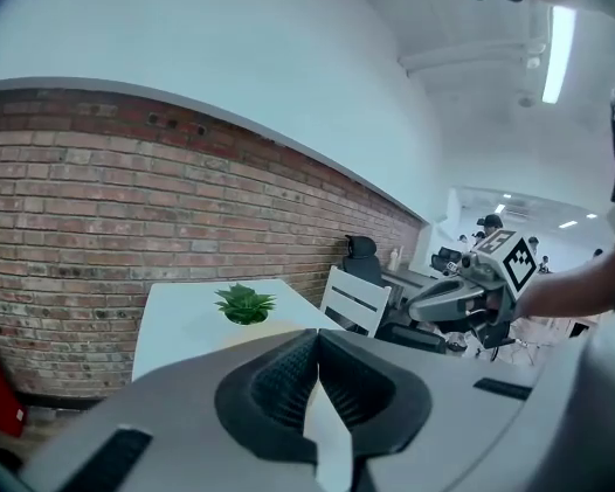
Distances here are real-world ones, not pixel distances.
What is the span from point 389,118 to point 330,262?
1279mm

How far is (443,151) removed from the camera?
229.3 centimetres

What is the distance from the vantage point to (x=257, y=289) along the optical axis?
0.795 metres

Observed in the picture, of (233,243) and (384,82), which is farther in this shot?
(384,82)

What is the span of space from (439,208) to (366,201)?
6.428 ft

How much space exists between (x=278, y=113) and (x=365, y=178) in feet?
2.309

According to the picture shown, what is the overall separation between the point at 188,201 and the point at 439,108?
3.282m

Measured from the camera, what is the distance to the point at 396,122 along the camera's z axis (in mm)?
1249

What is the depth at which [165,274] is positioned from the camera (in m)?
0.632

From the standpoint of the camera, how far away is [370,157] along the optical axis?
43.32 inches

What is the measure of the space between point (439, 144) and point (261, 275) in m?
3.164

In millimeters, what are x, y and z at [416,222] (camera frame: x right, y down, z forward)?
(1651, -350, 2387)

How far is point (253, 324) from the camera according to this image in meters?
0.390

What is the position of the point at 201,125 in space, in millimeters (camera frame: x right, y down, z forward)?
(-443, -494, 585)

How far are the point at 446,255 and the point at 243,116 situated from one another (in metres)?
2.776

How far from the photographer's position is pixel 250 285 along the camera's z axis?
816mm

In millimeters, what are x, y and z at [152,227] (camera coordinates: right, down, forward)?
(-609, -70, 569)

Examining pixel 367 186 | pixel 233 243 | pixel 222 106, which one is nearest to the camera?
pixel 222 106

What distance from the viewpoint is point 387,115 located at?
1.140m

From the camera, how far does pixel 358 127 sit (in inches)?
38.14

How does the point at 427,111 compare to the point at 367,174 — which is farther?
the point at 427,111

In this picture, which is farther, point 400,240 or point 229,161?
point 400,240

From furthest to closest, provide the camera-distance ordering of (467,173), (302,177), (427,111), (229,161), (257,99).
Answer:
(467,173)
(427,111)
(302,177)
(229,161)
(257,99)
